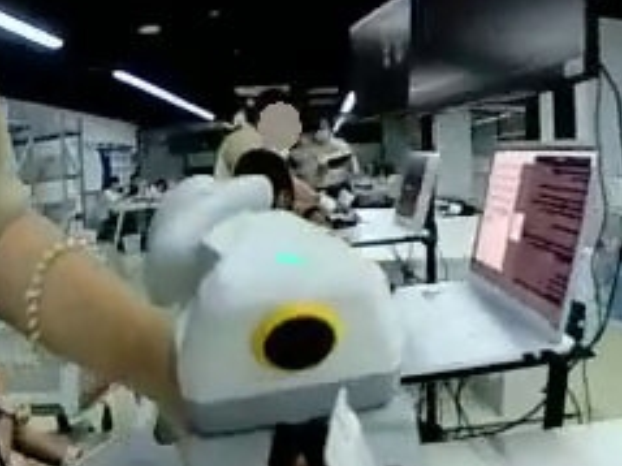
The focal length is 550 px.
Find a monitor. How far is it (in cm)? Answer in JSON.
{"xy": [540, 196], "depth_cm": 70.7}
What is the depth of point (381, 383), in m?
0.186
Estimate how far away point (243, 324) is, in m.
0.154
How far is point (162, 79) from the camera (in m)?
5.164
